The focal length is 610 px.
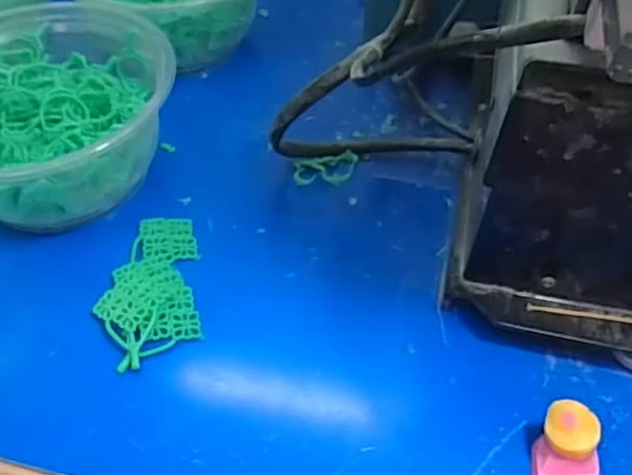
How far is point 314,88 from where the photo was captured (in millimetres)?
278

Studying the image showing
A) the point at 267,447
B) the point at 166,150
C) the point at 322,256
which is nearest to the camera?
the point at 267,447

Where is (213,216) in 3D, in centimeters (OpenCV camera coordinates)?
(-5.2, -1.1, 30.6)

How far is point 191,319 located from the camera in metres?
0.261

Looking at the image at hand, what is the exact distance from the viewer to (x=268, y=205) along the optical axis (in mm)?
313

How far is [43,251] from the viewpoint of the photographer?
0.998 feet

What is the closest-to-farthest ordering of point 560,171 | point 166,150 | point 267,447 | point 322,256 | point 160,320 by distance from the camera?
point 560,171
point 267,447
point 160,320
point 322,256
point 166,150

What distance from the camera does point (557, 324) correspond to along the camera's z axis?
248 mm

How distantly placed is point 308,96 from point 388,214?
72 millimetres

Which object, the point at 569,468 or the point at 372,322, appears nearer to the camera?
the point at 569,468

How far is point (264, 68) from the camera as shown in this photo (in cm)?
39.9

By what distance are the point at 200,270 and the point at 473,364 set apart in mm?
128

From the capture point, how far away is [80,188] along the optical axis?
278 mm

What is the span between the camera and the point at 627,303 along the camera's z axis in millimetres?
251

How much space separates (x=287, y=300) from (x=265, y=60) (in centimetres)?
19.5

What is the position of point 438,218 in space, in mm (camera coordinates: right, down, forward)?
(60, -9, 305)

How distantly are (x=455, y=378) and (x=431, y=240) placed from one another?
0.072 m

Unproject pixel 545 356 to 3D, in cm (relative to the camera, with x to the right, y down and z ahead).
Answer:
(9.5, 5.0, 25.7)

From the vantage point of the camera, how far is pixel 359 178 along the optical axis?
324 millimetres

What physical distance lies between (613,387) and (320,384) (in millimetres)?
116

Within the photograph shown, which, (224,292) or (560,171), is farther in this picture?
(224,292)

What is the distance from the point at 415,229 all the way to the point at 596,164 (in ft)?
0.364

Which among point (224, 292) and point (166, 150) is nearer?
point (224, 292)
